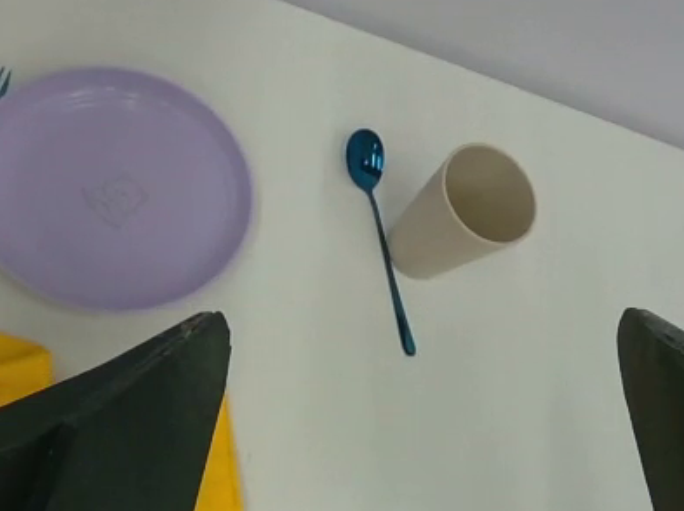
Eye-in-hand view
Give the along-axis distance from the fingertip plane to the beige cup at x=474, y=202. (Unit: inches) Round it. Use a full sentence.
The fingertips would draw level with the beige cup at x=474, y=202 after a forward move of 13 in.
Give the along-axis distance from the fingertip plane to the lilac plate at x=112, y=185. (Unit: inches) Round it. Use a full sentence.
The fingertips would draw level with the lilac plate at x=112, y=185 after a forward move of 11 in.
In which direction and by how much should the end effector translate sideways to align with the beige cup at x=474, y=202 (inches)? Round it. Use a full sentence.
Compared with the fingertips, the beige cup at x=474, y=202 sits off to the side by 2 in to the right.
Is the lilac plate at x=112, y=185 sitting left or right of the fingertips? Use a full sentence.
Measured against the claw, the lilac plate at x=112, y=185 lies left.
